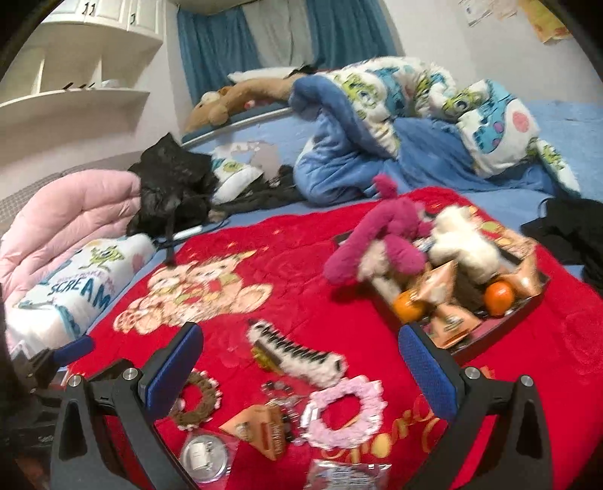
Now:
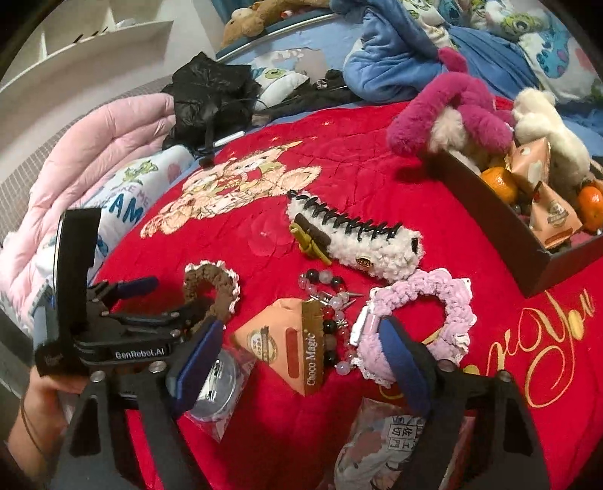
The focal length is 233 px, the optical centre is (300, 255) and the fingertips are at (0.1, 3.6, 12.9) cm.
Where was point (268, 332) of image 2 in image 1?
[247, 425]
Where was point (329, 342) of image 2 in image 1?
[287, 427]
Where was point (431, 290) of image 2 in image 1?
[350, 391]
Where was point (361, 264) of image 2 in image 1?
[303, 377]
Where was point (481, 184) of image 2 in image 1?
[391, 312]
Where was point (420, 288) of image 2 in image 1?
[344, 390]
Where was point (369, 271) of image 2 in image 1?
[309, 381]
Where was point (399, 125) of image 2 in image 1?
[333, 264]
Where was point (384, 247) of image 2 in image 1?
[317, 368]
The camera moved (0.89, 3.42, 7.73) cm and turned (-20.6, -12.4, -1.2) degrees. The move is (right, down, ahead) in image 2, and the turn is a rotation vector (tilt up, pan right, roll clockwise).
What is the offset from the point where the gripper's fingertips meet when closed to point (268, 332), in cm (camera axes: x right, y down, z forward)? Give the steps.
In image 1: (247, 425)
Lens distortion: too large to triangulate
Depth ≈ 10.6 cm
Right of the camera ≈ -1.5 cm
Down from the camera ≈ 3.7 cm
Offset = (right, down, depth) - fingertips = (-1.5, 3.7, 10.6) - (0.1, 3.6, 12.9) = (-1.6, 0.1, -2.3) cm
If I closed now, would that point be between the fingertips? yes
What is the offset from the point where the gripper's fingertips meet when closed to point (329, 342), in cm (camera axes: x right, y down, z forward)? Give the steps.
In image 1: (287, 427)
Lens distortion: too large to triangulate
Depth ≈ 12.0 cm
Right of the camera ≈ 1.6 cm
Down from the camera ≈ 4.7 cm
Offset = (right, down, depth) - fingertips = (1.6, 4.7, 12.0) - (0.1, 3.6, 12.9) = (1.5, 1.1, -0.9) cm
If I closed now, would that point be between the fingertips? yes
